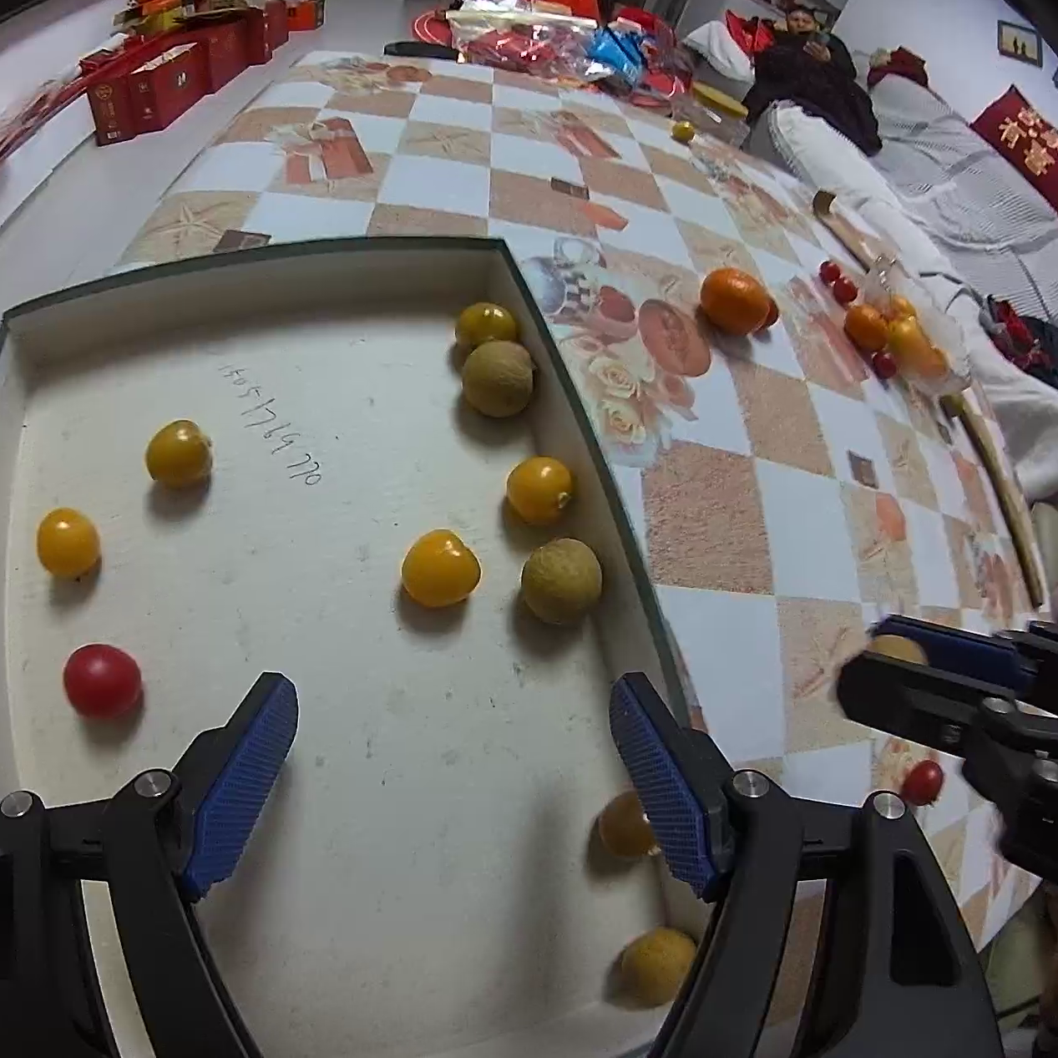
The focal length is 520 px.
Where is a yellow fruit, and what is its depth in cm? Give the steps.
Location: (442, 569)
Endpoints: (412, 545), (465, 598)
Apparent span = √((465 − 412)² + (598 − 545)²) = 75 px
True span ≈ 2.1 cm
Distance = focal length × true span ÷ apparent span = 520 × 2.1 ÷ 75 = 14.6 cm
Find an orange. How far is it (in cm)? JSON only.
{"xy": [734, 301], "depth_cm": 21.4}
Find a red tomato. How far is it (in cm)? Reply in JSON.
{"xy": [103, 682], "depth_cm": 11.2}
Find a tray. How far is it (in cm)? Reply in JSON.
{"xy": [418, 893], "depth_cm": 12.4}
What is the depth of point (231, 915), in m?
0.11
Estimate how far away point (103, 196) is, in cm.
97.7
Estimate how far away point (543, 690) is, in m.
0.15
